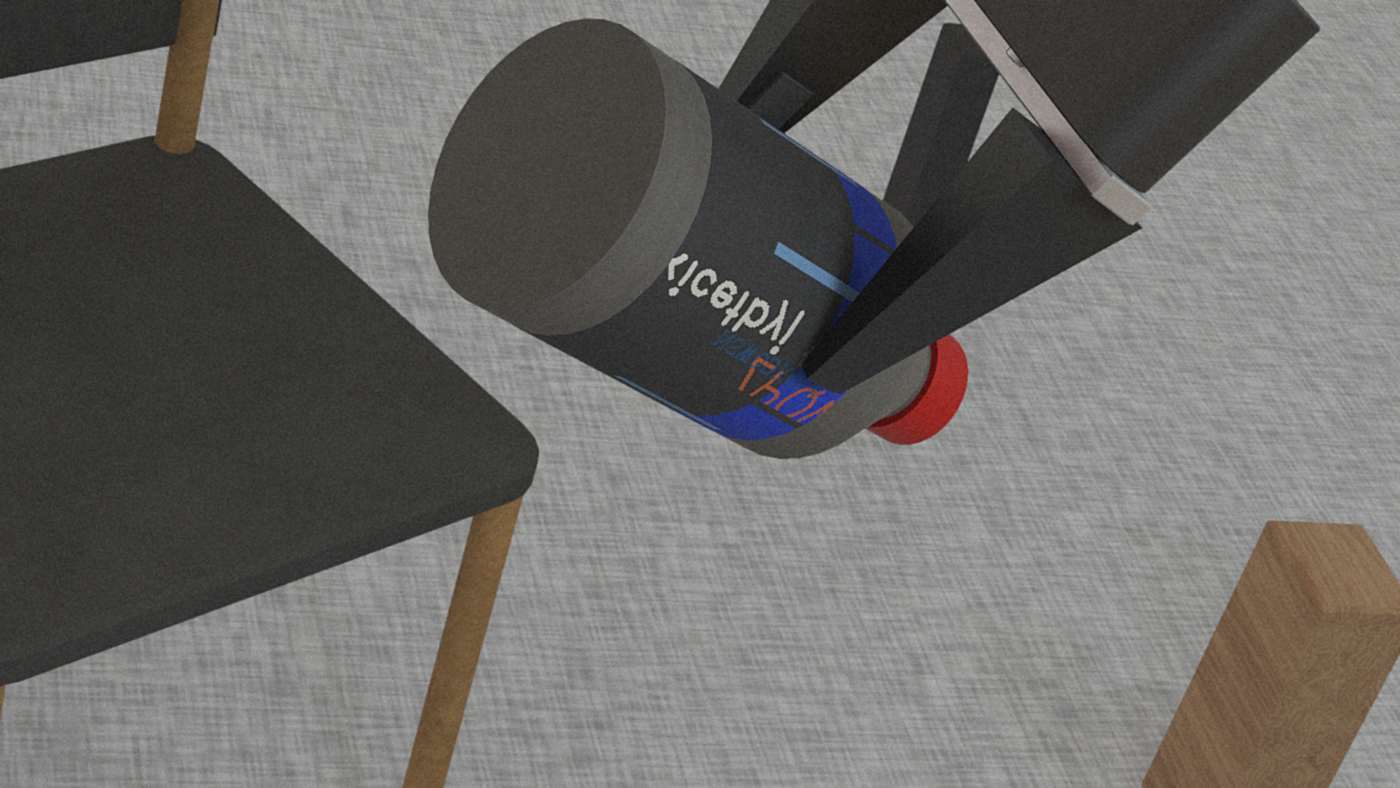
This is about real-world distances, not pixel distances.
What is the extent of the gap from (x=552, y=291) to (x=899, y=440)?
13.4 centimetres

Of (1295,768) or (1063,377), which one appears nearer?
(1295,768)

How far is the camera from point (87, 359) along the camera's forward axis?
1.68m

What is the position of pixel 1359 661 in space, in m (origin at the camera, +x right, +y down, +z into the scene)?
(0.519, 0.210, 2.122)

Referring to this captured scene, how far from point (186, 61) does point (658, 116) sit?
4.484 ft

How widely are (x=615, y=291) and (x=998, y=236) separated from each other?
0.08 m

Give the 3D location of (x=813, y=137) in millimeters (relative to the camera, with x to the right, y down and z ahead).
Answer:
(131, -296, 3114)

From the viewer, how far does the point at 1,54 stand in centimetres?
174.6

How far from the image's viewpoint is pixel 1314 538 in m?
2.15

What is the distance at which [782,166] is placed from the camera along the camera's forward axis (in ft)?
1.87

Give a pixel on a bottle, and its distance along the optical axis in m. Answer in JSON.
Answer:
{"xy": [673, 243], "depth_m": 0.543}

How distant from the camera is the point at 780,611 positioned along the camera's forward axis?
239.8 cm

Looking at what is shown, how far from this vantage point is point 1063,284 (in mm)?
2987

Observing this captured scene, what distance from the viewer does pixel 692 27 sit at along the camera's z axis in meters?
3.26

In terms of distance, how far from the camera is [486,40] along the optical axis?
3.10 meters

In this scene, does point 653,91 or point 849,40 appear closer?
point 653,91

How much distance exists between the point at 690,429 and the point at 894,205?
1.030 feet

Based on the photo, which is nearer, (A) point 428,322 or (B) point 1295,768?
(B) point 1295,768
